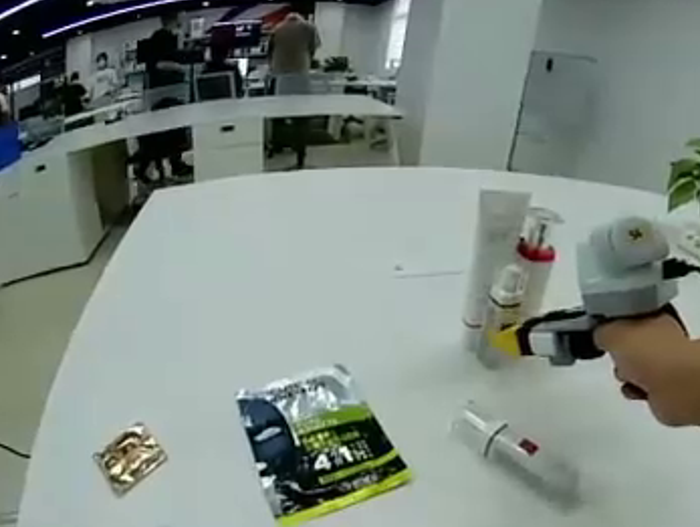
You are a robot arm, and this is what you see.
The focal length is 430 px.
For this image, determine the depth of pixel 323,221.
Looks like 780 millimeters.

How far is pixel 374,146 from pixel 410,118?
That's roughly 1519 millimeters.

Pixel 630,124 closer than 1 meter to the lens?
no

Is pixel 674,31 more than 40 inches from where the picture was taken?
yes

